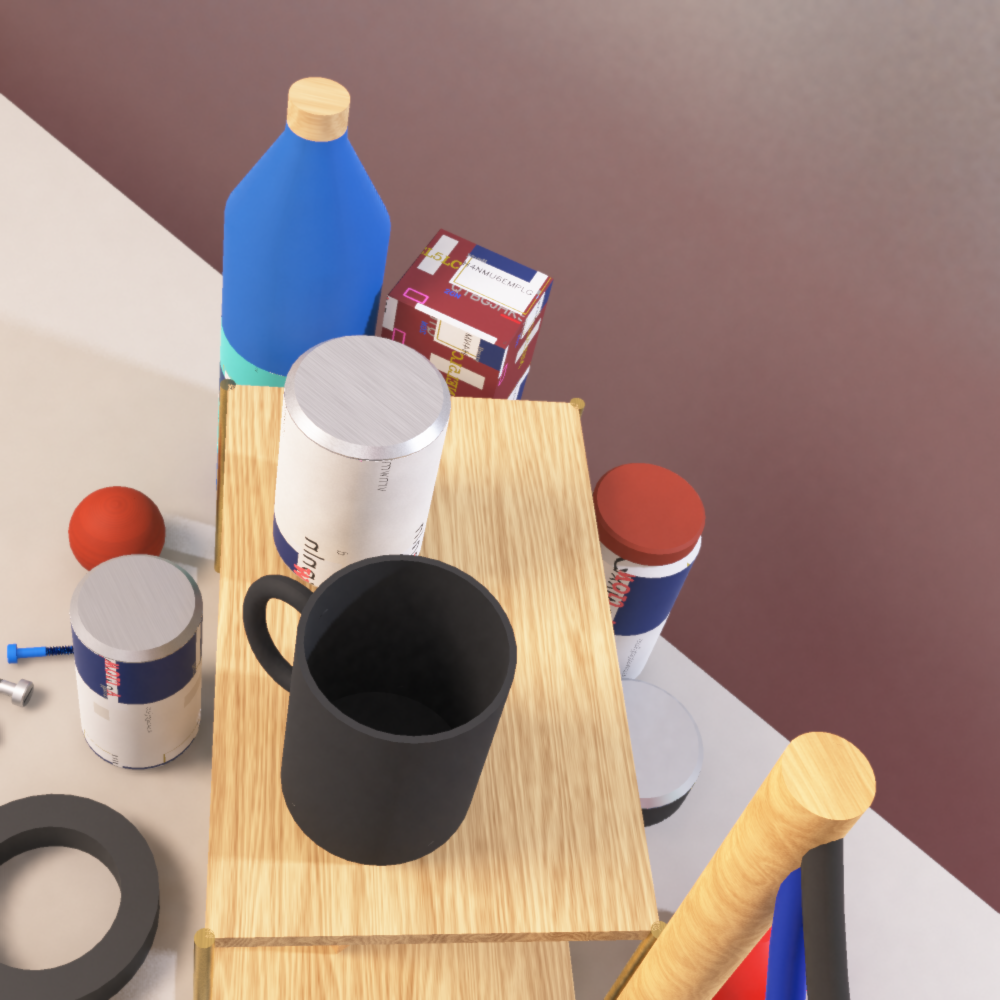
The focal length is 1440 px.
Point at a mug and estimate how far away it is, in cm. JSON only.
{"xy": [390, 678], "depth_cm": 65.3}
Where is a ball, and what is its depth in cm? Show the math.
Pixel: (115, 526)
Edges: (68, 535), (161, 515)
Size in pixels = sqrt((161 - 68)^2 + (535 - 515)^2) = 95 px
Physical size: about 5.5 cm
Depth = focal length * physical size / size in pixels = 1440 * 5.5 / 95 = 83.4 cm
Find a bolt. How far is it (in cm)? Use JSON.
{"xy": [35, 652], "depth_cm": 83.0}
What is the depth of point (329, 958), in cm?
74.7
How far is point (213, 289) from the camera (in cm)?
104.7
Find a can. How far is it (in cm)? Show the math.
Pixel: (357, 454)
Edges: (279, 456), (437, 469)
Size in pixels = sqrt((437 - 279)^2 + (469 - 456)^2) = 159 px
Physical size: about 7.1 cm
Depth = focal length * physical size / size in pixels = 1440 * 7.1 / 159 = 64.3 cm
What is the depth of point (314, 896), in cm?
60.1
